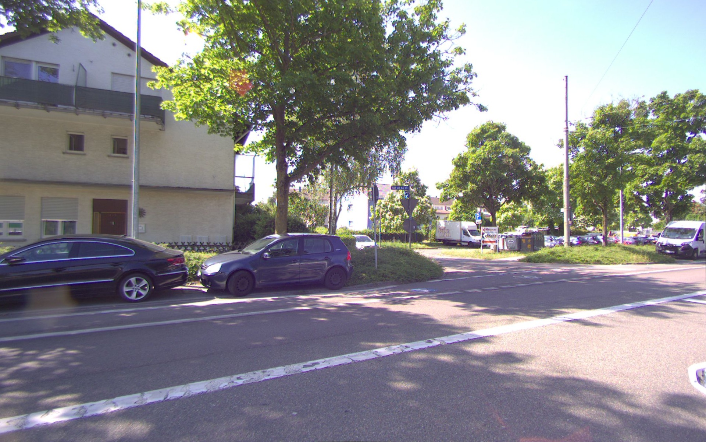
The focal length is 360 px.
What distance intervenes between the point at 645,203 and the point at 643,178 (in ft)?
7.55

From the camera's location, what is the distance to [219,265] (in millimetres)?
8675

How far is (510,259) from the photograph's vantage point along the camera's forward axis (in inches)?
783

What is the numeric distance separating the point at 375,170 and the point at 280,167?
10.4 meters

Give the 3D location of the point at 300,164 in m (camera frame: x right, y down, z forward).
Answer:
(-1.99, -2.06, 13.07)

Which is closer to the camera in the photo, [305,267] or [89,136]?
[305,267]

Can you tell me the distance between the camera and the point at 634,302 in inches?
291

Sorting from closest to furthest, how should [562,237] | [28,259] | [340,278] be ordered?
[28,259], [340,278], [562,237]

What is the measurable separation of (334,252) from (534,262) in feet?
40.1

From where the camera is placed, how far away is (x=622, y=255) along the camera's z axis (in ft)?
66.2

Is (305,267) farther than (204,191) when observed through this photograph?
No

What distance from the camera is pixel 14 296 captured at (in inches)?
273

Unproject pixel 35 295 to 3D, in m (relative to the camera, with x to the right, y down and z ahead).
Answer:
(-6.23, 1.35, 7.04)

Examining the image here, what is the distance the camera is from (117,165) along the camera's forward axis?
16.1 metres

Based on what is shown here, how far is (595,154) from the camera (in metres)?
22.9

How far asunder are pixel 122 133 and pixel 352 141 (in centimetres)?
1162

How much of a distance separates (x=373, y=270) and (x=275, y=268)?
11.4ft

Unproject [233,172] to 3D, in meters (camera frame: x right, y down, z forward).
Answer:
(-6.30, -2.52, 18.64)

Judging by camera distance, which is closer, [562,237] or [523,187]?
[562,237]

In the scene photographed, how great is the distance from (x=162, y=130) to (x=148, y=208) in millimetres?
3486

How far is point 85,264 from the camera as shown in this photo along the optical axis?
735 centimetres

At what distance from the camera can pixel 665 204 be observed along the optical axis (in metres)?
28.6

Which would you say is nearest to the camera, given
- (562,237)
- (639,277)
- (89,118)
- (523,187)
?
(639,277)
